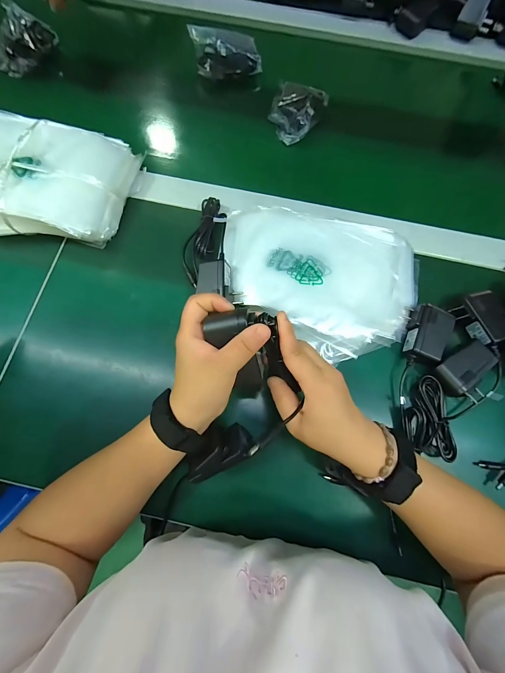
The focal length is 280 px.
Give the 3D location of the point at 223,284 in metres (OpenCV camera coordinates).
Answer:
(-0.036, -0.065, 0.346)

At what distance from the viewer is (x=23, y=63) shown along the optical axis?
19.43 inches

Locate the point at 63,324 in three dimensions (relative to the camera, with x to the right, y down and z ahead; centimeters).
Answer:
(-27.5, -1.8, 40.4)

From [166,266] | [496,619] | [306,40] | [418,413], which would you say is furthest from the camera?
[306,40]

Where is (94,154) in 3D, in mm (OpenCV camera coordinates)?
(-216, -248, 379)

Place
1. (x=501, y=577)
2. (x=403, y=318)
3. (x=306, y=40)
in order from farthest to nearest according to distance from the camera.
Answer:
(x=306, y=40)
(x=403, y=318)
(x=501, y=577)

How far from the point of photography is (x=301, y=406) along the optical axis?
23.9cm

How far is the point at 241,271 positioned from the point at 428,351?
251mm

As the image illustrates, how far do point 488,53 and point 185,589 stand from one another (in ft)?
3.117

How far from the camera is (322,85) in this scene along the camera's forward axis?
0.683m

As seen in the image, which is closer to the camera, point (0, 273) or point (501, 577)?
point (501, 577)

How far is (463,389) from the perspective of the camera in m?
0.326

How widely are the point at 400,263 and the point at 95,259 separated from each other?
0.454 metres

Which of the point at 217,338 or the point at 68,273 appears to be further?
the point at 68,273

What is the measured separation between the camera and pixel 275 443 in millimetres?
321

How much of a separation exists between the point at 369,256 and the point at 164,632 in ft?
1.302

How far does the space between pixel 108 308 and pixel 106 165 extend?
0.685 ft

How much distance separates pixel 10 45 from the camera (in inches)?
18.61

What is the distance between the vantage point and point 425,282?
0.457 m

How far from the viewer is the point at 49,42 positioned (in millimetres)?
511

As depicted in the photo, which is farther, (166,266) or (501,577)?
(166,266)

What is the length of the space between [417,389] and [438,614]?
0.680 ft

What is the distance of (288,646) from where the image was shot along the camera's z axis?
0.156 metres
